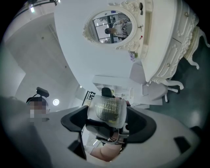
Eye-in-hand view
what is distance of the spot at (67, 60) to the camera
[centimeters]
126.1

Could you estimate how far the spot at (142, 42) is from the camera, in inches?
14.9

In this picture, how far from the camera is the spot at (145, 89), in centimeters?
97.4

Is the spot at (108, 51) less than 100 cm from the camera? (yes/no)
yes

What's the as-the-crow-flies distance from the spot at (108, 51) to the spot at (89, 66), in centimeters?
70.8

